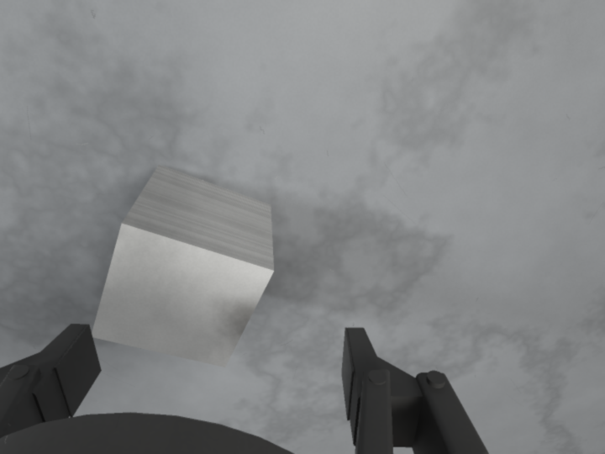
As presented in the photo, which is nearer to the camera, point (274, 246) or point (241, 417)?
point (274, 246)

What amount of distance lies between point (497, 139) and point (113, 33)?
0.176 meters

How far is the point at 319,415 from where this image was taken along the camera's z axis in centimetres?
28.4

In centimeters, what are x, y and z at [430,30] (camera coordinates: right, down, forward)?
(5.4, -8.2, 16.2)

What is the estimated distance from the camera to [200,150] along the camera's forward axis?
17.8 centimetres

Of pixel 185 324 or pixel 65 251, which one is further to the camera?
pixel 65 251

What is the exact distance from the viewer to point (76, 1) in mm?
146

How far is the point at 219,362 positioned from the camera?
16.9 cm

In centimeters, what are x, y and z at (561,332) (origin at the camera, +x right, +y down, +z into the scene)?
(17.6, 7.1, 26.3)

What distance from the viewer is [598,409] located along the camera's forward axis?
313 mm

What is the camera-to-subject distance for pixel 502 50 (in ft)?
0.555

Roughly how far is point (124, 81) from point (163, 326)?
0.334ft

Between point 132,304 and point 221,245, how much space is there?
4.2 cm

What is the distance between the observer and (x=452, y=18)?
16.1 centimetres

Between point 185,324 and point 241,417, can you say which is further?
point 241,417

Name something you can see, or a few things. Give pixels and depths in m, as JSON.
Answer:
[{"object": "cube", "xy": [186, 269], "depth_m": 0.143}]

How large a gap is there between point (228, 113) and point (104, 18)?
0.058 metres

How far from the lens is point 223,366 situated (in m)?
0.170
